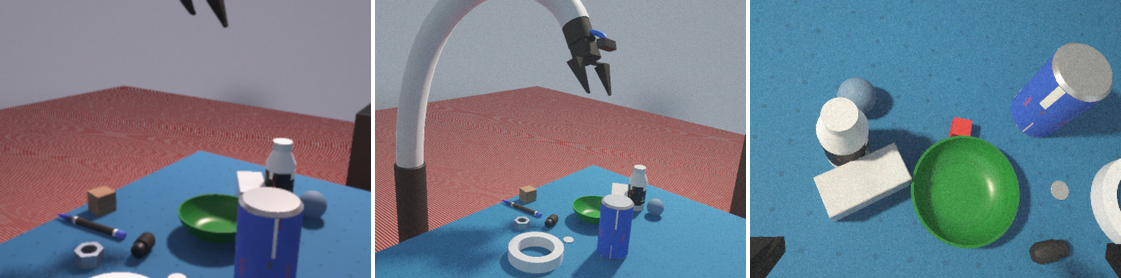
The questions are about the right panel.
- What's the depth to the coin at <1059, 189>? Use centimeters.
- Roughly 42.4cm.
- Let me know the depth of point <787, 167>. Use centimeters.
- Around 38.3cm.
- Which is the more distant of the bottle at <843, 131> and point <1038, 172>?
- Point <1038, 172> is farther.
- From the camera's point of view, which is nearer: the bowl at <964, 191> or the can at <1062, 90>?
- Should be the can.
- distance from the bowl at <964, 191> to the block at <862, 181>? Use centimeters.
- Around 11.9cm, point to point.
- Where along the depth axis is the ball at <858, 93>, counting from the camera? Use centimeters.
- Depth: 37.5cm.
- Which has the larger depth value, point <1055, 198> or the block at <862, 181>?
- Point <1055, 198> is the farther one.
